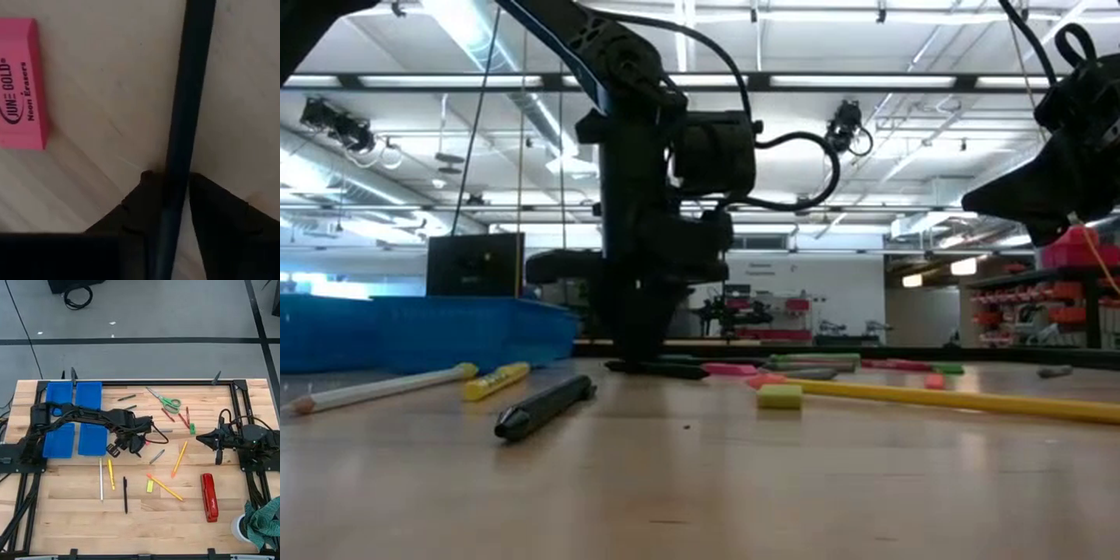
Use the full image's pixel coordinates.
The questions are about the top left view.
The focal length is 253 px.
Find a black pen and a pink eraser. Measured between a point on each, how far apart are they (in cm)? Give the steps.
Black pen: pixel (180, 117), depth ≈ 9.2 cm
Pink eraser: pixel (12, 81), depth ≈ 9.1 cm
Difference in the image plane ≈ 6.2 cm
Depth difference = 9.2 - 9.1 = 0.1 cm
Straight-line distance = sqrt(difference in the image plane^2 + depth difference^2) = sqrt(6.2^2 + 0.1^2) = 6.2 cm
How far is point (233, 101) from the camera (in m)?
0.093
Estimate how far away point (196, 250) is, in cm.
11.6
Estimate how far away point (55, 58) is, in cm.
9.2
